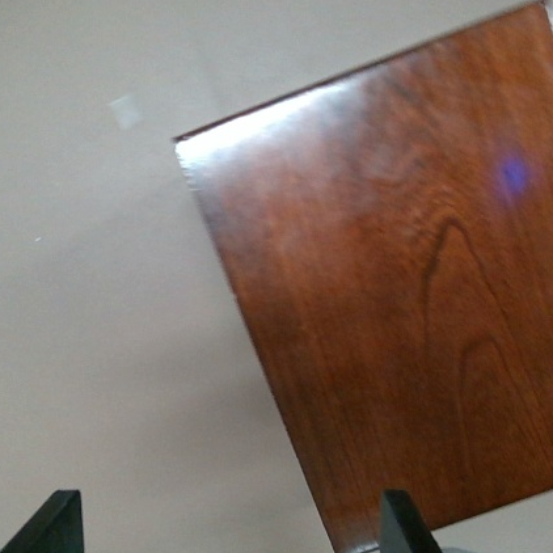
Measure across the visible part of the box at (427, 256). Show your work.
Real span ≈ 34.1 cm
Endpoints: (356, 69), (521, 499)
Apparent span = √((521 - 356)² + (499 - 69)²) = 461 px
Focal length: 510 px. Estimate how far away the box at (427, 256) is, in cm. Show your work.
Distance from the camera = focal length · real span / apparent span = 510 · 34.1 / 461 = 37.7 cm
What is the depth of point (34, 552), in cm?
12.1
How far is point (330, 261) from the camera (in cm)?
35.2
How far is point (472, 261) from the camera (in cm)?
35.4
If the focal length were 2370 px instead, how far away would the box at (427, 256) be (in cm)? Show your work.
Distance from the camera = focal length · real span / apparent span = 2370 · 34.1 / 461 = 175.3 cm
